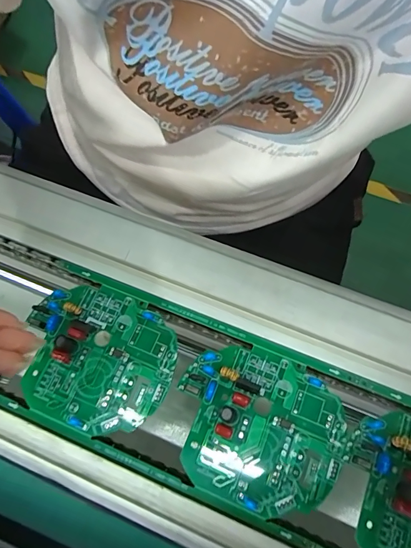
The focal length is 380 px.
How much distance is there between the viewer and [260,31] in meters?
0.178

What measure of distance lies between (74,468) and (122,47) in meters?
0.251

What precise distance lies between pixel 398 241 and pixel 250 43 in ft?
3.515

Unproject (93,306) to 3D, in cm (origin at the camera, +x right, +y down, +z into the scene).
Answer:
(-7.3, 2.1, 24.7)

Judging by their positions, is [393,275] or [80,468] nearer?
[80,468]

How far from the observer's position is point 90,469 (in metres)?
0.207

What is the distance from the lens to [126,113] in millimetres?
289

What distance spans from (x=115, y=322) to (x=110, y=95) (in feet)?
0.574

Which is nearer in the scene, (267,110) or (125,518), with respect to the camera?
(125,518)

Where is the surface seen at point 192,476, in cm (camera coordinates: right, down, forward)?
(-0.7, 11.2, 21.1)

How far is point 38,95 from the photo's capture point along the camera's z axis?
1305mm

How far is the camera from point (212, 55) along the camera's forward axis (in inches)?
8.07

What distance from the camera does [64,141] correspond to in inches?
16.70

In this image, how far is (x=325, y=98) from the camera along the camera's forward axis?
22.3 cm

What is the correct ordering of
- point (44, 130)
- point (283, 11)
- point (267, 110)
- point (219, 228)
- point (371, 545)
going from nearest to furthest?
point (283, 11)
point (371, 545)
point (267, 110)
point (219, 228)
point (44, 130)

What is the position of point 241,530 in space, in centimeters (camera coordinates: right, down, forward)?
(1.9, 13.4, 19.9)

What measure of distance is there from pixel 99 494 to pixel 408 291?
1.052m

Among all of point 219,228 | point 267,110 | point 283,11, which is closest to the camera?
point 283,11

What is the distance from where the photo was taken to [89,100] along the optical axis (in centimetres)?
31.5

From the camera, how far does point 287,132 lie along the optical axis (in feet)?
0.817

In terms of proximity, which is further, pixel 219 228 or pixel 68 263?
pixel 219 228

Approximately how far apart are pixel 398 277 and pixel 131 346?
1.031 m

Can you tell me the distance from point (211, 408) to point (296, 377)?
0.176ft
